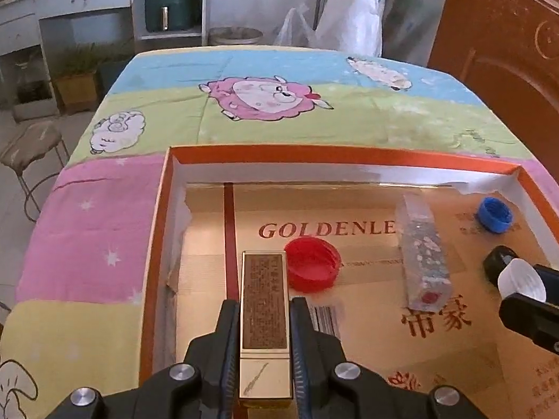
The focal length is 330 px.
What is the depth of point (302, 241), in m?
0.174
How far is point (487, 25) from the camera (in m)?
0.568
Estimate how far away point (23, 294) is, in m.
0.149
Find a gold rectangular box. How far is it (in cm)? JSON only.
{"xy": [263, 305], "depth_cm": 11.5}
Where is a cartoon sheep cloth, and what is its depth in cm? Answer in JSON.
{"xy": [263, 98], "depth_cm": 31.6}
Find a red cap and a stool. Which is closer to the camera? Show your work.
Red cap: at (313, 263), depth ≈ 17.0 cm
Stool: at (31, 149), depth ≈ 83.1 cm
Compare the depths: 17.0 < 83.1
Closer to the camera: red cap
